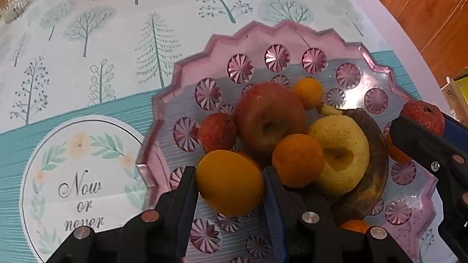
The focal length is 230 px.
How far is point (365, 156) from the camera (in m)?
0.17
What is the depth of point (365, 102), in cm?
22.4
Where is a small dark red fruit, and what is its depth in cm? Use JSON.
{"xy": [217, 132], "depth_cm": 18.1}
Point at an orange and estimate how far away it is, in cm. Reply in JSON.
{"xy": [230, 183], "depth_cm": 10.3}
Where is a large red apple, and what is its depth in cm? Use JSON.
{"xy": [270, 118], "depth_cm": 18.1}
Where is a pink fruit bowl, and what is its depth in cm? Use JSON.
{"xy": [168, 101], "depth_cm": 17.8}
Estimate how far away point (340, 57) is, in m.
0.23
